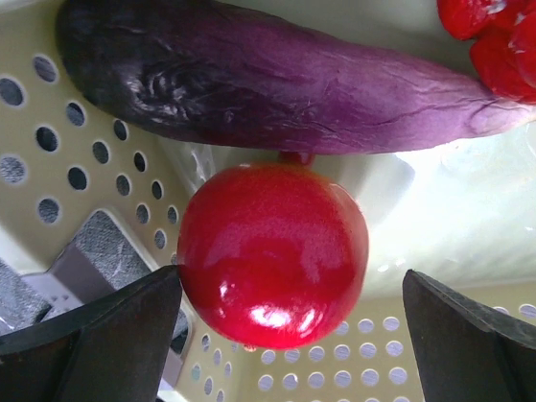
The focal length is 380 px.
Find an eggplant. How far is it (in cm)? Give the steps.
Position in the image: (197, 71)
Endpoints: (296, 151), (311, 30)
Size in pixels = sqrt((311 - 296)^2 + (151 - 30)^2) = 122 px
Physical size: about 3.6 cm
Distance from the camera = focal length * physical size / size in pixels = 380 * 3.6 / 122 = 11.2 cm
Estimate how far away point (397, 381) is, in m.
0.20
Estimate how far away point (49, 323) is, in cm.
8.8
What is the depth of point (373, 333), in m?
0.22
